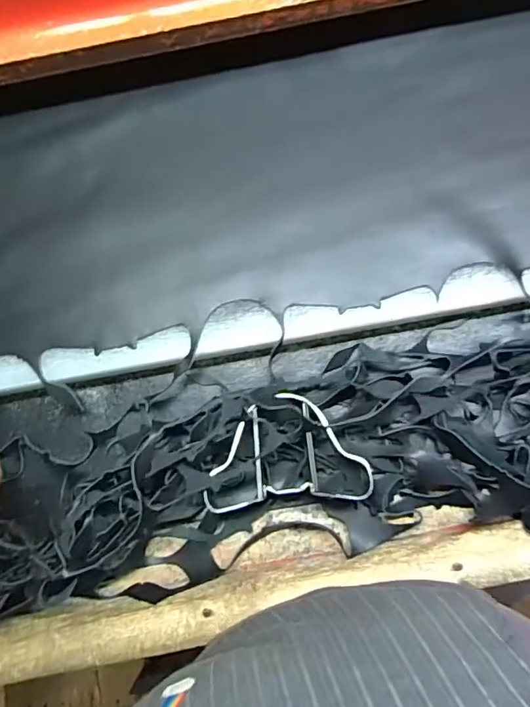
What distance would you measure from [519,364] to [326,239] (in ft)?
0.69

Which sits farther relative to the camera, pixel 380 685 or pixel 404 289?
pixel 404 289

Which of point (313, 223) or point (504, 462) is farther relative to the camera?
point (313, 223)

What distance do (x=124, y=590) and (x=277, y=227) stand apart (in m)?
0.35

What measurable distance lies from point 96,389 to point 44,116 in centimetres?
26.9

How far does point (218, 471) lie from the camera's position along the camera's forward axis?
42.4 centimetres

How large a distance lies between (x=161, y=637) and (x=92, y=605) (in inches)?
2.88

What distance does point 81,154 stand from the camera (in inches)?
18.81

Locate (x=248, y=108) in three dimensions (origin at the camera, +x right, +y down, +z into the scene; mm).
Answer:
(-16, -237, 488)

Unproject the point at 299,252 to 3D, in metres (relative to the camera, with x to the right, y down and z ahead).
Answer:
(0.032, -0.094, 0.466)

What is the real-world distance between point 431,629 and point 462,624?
0.050 feet

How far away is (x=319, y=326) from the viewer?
0.45 m

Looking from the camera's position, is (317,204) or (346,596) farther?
(317,204)

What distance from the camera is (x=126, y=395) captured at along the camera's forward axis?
0.48 m

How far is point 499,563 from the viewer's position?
395 millimetres

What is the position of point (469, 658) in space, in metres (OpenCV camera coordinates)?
(0.093, 0.138, 0.227)

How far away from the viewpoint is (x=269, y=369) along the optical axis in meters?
0.48

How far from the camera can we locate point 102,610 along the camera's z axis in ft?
1.36

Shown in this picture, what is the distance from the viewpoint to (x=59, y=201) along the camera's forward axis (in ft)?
1.54

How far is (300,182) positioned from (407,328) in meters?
0.17

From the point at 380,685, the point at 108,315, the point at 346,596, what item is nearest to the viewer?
the point at 380,685

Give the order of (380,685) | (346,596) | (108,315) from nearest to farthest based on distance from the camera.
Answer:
(380,685)
(346,596)
(108,315)

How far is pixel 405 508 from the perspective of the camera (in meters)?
0.43
